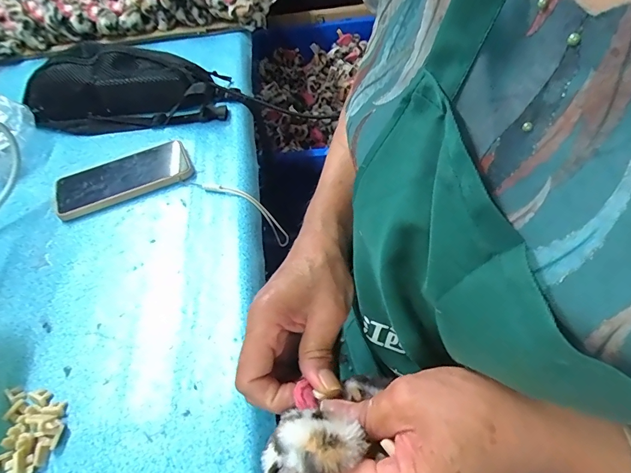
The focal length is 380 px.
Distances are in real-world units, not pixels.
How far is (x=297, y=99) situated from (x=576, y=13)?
93.0cm

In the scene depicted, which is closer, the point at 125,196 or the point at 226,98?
the point at 125,196

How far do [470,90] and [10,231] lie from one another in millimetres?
508

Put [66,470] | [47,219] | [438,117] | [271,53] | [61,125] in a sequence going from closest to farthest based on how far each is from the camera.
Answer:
[438,117] → [66,470] → [47,219] → [61,125] → [271,53]

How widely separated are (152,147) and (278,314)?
383 mm

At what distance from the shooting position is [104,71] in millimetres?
534

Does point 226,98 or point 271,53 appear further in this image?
point 271,53

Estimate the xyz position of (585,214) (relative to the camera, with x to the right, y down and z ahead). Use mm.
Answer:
(97, -8, 136)

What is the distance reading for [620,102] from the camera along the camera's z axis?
131 millimetres

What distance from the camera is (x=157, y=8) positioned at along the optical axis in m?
0.74

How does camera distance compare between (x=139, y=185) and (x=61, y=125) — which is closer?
(x=139, y=185)

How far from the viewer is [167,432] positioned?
29.6cm

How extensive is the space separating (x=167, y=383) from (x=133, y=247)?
16.0 centimetres

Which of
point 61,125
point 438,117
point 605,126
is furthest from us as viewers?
point 61,125

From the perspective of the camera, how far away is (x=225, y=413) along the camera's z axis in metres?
0.30

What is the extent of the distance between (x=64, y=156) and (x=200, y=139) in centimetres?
18.8

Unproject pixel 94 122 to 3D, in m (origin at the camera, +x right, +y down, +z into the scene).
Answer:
(-0.318, -0.163, 0.544)

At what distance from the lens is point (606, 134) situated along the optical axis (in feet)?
0.44

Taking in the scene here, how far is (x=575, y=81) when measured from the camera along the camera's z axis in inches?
5.60

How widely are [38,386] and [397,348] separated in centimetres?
30.4

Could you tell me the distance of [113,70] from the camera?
1.768ft

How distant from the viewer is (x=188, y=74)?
56.6 cm

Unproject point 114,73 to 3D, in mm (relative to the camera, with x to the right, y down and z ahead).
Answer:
(-286, -232, 538)
